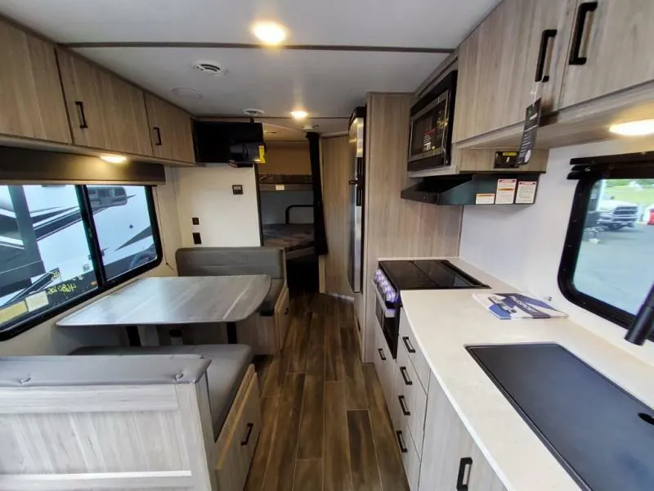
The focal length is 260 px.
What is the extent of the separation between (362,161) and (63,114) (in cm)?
180

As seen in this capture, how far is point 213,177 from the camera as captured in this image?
2920mm

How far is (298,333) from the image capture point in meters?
2.97

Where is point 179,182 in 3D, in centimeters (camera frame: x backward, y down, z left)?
(-290, -71, 167)

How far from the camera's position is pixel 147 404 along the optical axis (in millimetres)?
876

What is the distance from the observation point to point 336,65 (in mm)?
1469

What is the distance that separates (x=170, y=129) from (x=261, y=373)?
2277 millimetres

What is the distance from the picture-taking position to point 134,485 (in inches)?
38.8

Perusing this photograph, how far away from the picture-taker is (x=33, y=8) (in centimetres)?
96

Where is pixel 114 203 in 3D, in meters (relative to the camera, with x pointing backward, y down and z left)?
(-2.17, -0.36, 1.80)

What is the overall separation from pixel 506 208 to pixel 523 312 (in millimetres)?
704

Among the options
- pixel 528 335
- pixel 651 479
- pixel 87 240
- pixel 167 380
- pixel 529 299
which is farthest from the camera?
pixel 87 240

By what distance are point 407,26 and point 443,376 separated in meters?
1.42

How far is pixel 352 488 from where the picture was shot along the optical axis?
1.42 m

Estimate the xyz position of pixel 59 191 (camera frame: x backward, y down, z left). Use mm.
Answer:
(-1690, -354, 1769)

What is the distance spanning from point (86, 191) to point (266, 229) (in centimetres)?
318

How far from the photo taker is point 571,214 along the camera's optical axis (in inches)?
47.2

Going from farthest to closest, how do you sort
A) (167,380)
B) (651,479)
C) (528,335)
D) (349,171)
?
(349,171) > (528,335) > (167,380) > (651,479)

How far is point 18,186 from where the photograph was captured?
4.68 ft

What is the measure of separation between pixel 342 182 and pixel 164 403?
3.12 meters

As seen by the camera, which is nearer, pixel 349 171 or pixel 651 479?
pixel 651 479

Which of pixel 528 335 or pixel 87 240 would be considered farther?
pixel 87 240

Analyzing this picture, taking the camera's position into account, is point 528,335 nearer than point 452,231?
Yes
